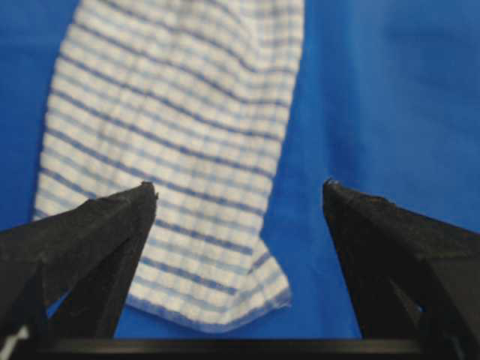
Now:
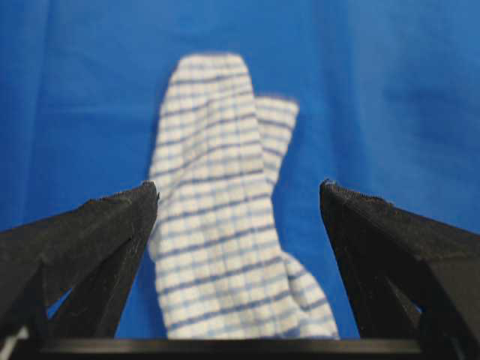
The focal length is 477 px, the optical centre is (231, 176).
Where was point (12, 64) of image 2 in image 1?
out of view
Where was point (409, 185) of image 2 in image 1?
[407, 141]
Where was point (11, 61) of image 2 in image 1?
out of view
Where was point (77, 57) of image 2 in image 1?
out of view
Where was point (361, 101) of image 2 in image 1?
[356, 43]
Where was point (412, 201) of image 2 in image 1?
[410, 159]
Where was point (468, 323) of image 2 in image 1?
on the gripper
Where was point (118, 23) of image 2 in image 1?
out of view
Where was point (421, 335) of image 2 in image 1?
on the gripper
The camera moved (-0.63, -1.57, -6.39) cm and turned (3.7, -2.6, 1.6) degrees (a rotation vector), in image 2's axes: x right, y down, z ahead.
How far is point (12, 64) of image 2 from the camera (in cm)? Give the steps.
In image 1: out of view, so can't triangulate
Depth ≈ 50.4 cm
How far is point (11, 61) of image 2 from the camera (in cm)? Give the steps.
In image 1: out of view, so can't triangulate
Depth ≈ 50.6 cm
